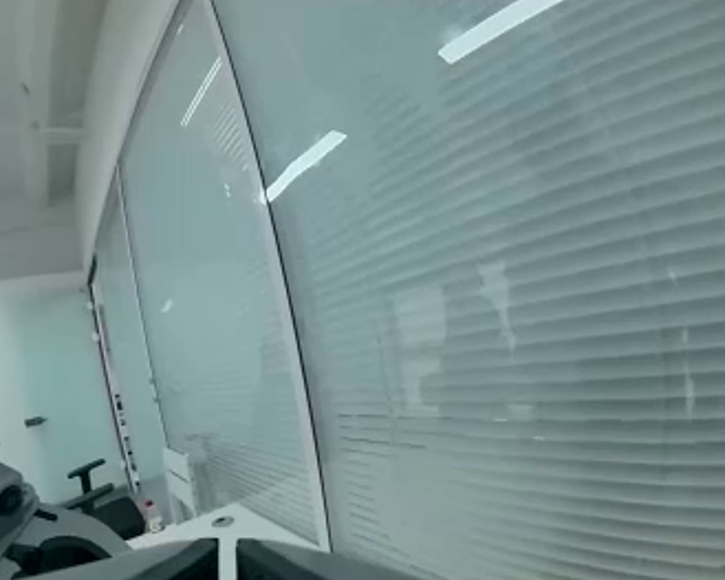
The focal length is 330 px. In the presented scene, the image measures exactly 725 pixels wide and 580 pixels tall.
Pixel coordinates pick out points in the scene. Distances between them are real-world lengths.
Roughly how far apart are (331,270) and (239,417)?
0.48 m

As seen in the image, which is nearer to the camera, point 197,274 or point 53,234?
point 197,274

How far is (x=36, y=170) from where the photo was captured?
202.9 centimetres

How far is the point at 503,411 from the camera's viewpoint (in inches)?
15.81

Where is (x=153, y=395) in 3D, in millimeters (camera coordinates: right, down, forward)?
(-921, 461, 1240)

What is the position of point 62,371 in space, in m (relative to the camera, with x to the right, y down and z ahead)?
(-2.606, 0.634, 2.094)

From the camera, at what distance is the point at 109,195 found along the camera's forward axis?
155.7 cm

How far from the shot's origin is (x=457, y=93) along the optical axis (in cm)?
42.7

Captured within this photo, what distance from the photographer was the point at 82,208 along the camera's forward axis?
2.17m

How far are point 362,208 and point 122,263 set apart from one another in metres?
1.53

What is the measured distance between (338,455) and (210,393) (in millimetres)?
509

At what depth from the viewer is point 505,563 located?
37.0 cm

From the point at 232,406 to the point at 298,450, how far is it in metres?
0.27

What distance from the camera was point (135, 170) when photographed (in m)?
1.22

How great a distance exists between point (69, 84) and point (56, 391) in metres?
2.59

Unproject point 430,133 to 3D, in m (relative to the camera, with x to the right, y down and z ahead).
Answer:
(0.095, -0.202, 0.454)

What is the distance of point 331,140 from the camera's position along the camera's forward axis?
55.7 cm

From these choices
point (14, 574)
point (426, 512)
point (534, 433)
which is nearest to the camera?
point (14, 574)

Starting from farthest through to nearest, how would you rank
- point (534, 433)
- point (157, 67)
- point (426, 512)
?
point (157, 67) → point (426, 512) → point (534, 433)

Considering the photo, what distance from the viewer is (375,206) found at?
51.5 cm

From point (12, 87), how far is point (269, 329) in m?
2.64

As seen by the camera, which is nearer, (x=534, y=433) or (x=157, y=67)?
(x=534, y=433)

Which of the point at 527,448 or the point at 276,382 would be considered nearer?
the point at 527,448
